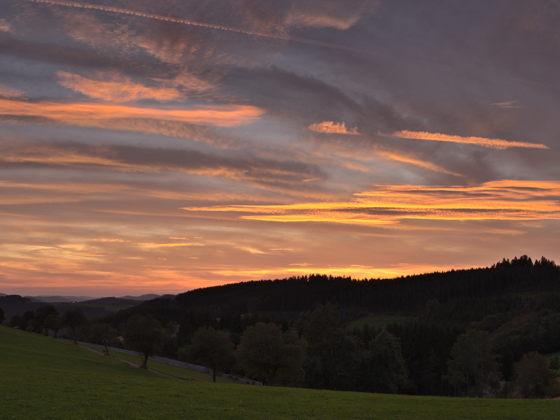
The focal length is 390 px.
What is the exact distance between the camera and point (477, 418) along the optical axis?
2866 centimetres

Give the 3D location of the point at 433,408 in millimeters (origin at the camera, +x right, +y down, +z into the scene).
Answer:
(12630, 16492, 32382)

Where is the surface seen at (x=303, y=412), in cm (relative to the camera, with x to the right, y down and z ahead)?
(170, 1512, 2897)

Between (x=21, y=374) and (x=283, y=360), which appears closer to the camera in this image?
(x=21, y=374)

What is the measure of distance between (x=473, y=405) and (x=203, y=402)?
23524 millimetres

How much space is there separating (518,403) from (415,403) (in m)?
9.21

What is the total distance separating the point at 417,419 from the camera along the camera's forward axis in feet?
90.1

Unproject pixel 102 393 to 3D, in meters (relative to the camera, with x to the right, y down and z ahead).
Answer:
(-14.14, 14.72, 30.81)

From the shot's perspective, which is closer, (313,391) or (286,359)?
(313,391)

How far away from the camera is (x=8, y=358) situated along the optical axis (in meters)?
61.3

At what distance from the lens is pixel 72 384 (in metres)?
35.0

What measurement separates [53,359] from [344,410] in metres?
62.2

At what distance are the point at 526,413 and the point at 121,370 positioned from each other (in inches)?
2837

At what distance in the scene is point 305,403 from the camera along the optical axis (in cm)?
3316

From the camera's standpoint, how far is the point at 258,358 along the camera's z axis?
7221cm

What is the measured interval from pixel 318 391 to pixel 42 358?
51.7 meters

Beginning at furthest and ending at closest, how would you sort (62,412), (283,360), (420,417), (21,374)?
(283,360)
(21,374)
(420,417)
(62,412)

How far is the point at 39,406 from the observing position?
78.8 ft

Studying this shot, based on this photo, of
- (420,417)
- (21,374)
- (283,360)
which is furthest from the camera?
(283,360)

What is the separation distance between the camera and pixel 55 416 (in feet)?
71.5

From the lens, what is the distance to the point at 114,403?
26.7 meters

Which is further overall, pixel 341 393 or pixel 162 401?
pixel 341 393

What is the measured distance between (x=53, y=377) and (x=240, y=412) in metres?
24.5
